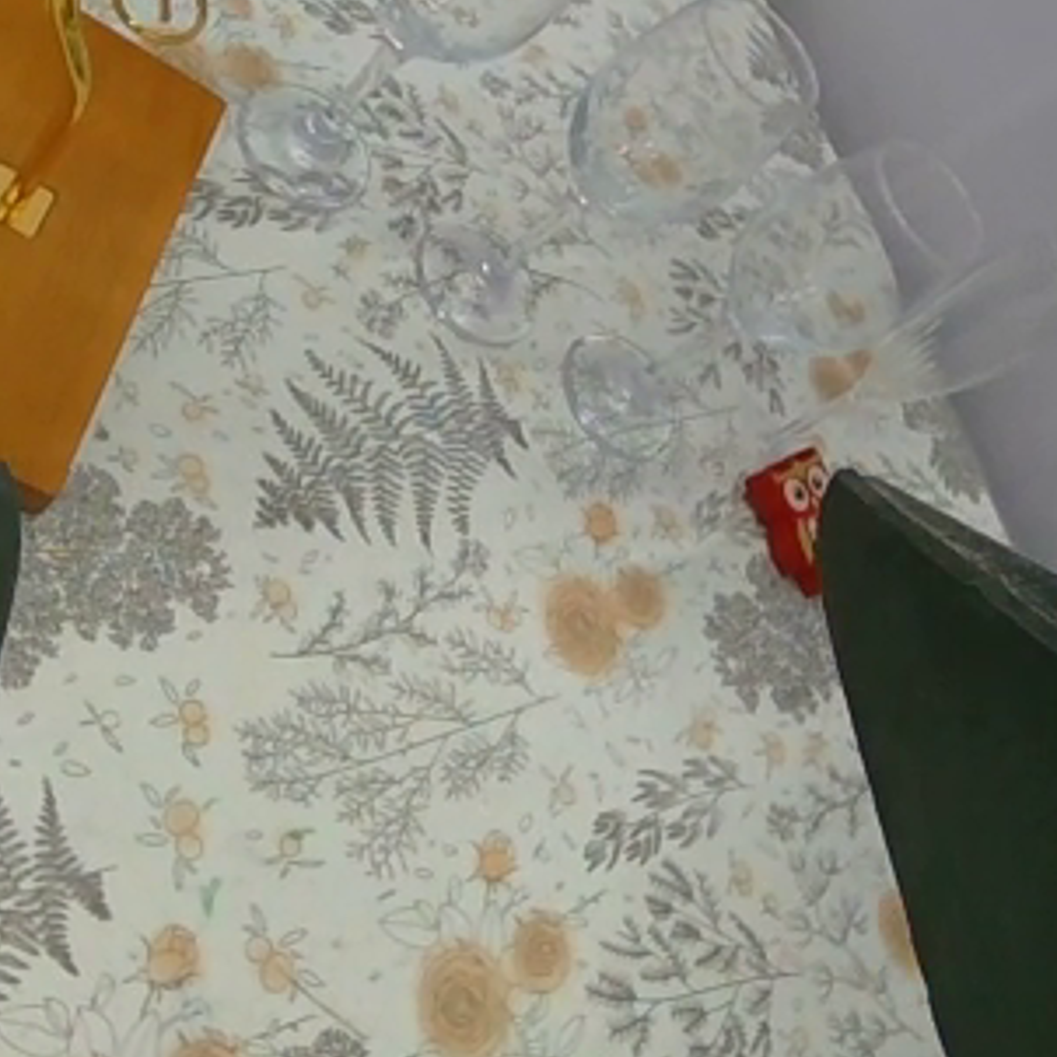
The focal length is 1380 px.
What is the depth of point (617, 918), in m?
0.55
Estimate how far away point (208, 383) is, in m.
0.56
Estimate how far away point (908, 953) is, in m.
0.64
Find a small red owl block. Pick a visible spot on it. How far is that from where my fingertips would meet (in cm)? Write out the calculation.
Where the fingertips would meet: at (418, 501), depth ≈ 14.9 cm
Small red owl block: at (789, 488), depth ≈ 70.9 cm
Ahead = object depth - fingertip depth = 70.9 - 14.9 = 56.0 cm
Right of the fingertips ≈ 18.6 cm
Down from the fingertips ≈ 6.1 cm
Total distance = sqrt(ahead^2 + right^2 + down^2) = sqrt(56.0^2 + 18.6^2 + 6.1^2) = 59.3 cm
